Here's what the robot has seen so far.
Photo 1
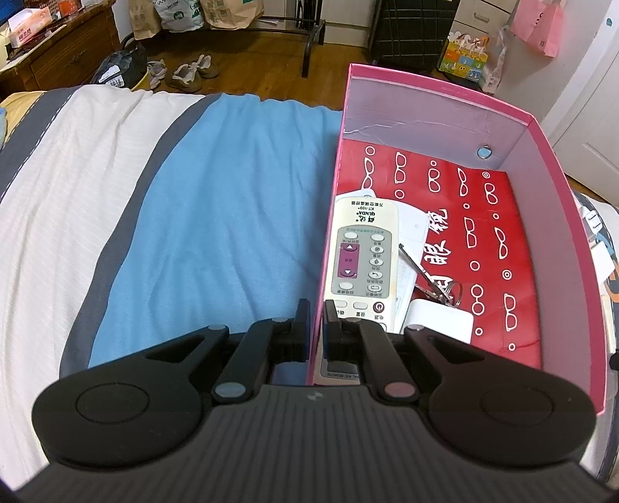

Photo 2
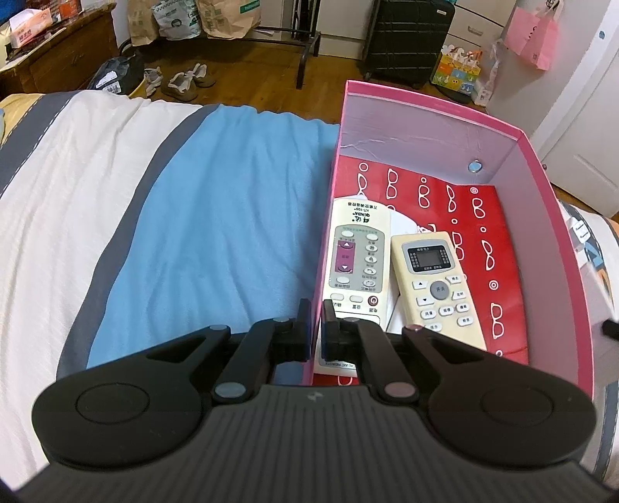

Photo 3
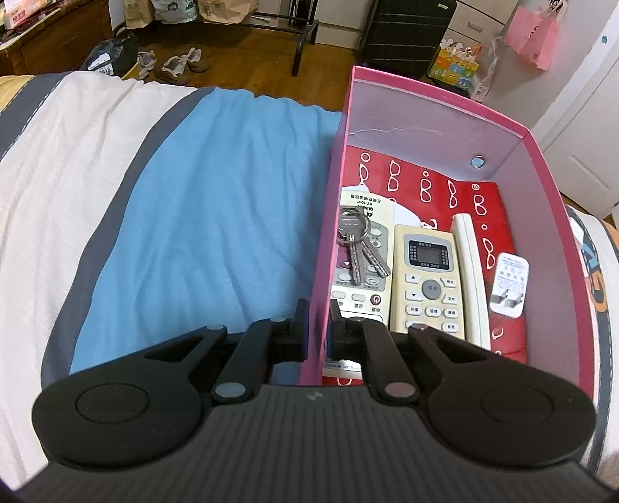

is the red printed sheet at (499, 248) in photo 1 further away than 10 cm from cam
Yes.
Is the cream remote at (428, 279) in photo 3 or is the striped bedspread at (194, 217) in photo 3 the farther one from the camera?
That's the striped bedspread.
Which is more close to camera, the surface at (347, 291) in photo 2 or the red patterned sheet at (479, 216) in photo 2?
It looks like the surface at (347, 291) in photo 2 is nearer.
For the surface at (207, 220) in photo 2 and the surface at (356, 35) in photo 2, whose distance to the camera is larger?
That would be the surface at (356, 35) in photo 2.
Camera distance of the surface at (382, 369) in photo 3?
It's 6.8 cm away.
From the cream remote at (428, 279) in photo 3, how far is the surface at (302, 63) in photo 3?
I'd say 127.6 cm.
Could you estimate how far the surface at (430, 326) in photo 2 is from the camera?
18.6 cm from the camera.
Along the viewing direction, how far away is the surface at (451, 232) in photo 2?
Maybe 27.7 cm.
